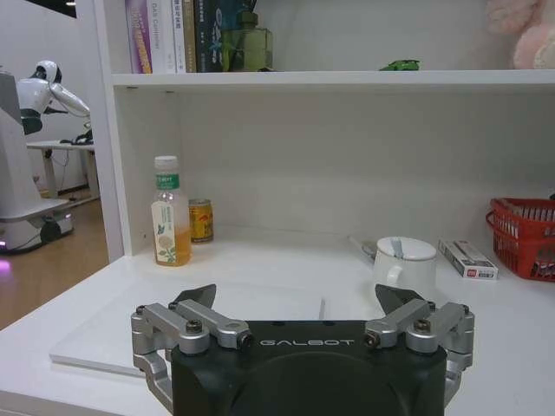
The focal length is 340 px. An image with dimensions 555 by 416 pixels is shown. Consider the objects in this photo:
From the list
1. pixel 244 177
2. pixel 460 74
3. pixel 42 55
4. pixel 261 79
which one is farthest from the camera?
pixel 42 55

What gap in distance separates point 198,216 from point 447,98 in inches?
22.83

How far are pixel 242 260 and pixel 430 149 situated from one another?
1.536ft

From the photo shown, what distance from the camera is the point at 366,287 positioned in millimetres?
580

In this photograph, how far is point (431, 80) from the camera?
49.4cm

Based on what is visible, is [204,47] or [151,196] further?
[151,196]

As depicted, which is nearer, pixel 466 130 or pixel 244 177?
pixel 466 130

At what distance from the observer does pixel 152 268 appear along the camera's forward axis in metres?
0.64

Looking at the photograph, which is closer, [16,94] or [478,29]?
[478,29]

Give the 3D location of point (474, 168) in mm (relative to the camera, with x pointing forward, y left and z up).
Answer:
(730, -424, 92)

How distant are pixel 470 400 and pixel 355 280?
0.27m

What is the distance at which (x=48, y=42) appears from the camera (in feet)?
12.31

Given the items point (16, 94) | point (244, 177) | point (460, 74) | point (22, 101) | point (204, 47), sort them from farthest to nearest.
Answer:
point (22, 101) → point (16, 94) → point (244, 177) → point (204, 47) → point (460, 74)

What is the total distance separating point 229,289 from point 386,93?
49.5cm

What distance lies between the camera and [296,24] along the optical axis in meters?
0.73

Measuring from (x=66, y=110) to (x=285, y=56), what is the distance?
3.39m

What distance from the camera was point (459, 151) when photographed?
0.73 m

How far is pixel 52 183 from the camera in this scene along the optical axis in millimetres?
3440

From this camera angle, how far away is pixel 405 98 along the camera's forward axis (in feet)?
2.37

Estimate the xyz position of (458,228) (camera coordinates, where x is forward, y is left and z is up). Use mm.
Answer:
(771, -409, -38)

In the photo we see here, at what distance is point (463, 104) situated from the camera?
0.70m

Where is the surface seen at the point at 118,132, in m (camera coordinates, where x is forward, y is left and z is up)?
(0.624, 0.292, 0.146)

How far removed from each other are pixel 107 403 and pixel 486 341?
0.46 m
